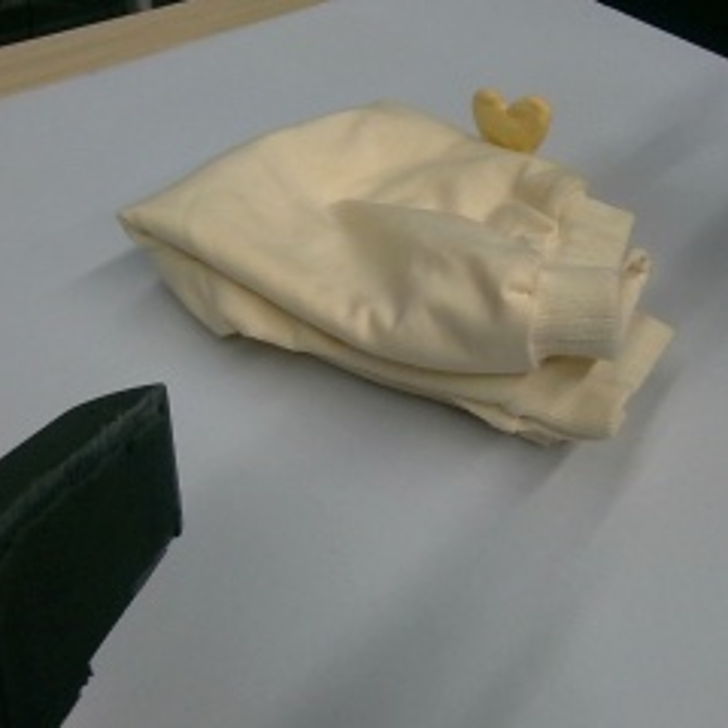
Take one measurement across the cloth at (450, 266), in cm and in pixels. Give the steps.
Actual size ≈ 20.8 cm
Endpoints: (186, 179), (667, 339)
Size in the image = √((667 - 186)² + (339 - 179)²) = 507 px
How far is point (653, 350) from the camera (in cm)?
26.6
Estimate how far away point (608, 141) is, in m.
0.42
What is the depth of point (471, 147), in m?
0.32
